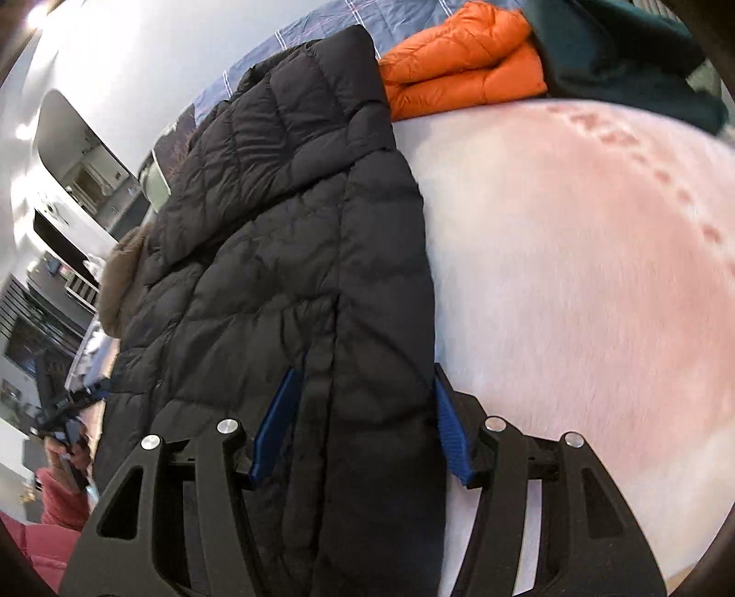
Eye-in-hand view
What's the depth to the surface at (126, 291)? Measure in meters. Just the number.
0.478
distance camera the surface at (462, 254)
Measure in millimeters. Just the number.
124
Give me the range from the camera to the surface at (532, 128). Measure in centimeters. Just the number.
14.3
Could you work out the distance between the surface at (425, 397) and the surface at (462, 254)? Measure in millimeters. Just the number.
67
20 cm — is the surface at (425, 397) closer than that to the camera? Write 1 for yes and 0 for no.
1
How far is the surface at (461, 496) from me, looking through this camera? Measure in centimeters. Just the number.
7.7
